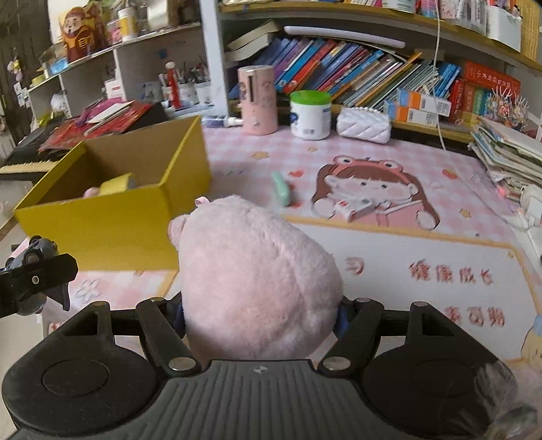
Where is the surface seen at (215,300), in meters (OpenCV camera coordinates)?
(-0.020, 0.029, 0.090)

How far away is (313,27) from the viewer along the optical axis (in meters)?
0.565

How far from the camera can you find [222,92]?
0.636 metres

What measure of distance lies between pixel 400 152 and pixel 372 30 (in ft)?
1.177

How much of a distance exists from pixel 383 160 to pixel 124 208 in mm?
474

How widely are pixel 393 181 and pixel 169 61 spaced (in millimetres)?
965

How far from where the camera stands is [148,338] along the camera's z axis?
0.064 meters

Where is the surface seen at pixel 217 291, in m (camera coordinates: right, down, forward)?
(-0.019, 0.026, 0.091)

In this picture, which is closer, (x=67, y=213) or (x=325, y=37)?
(x=67, y=213)

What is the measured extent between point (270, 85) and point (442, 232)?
0.461 metres

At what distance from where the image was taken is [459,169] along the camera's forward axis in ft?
1.581

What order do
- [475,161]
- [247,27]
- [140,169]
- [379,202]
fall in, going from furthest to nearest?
[247,27], [475,161], [140,169], [379,202]

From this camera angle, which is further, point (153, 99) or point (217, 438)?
point (153, 99)

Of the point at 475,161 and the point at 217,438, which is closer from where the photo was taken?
the point at 217,438

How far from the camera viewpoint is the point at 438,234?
1.073 feet

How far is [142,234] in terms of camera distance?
0.258 meters

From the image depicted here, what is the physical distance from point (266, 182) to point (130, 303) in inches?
11.20

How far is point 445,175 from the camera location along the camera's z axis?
45.7 cm

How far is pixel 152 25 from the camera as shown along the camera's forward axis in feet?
1.589

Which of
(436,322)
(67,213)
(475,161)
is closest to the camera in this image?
(436,322)

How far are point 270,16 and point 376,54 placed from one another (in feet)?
0.996

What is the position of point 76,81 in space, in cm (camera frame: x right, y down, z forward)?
(-87.8, -64.5, 82.8)

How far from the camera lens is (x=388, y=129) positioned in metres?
0.518
